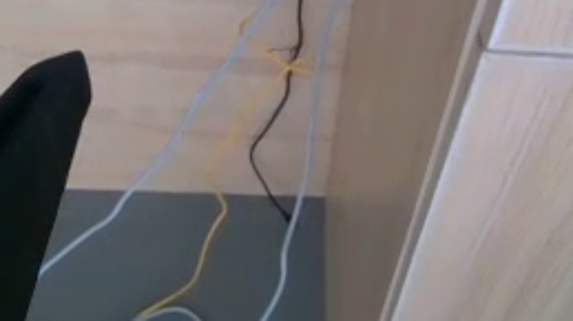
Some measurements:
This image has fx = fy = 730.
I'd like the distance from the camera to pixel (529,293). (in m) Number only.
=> 0.578
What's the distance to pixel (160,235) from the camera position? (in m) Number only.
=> 1.211
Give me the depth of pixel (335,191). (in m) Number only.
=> 1.061
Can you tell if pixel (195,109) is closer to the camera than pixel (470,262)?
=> no
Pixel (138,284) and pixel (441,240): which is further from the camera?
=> pixel (138,284)
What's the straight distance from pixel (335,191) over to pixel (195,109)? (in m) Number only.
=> 0.248
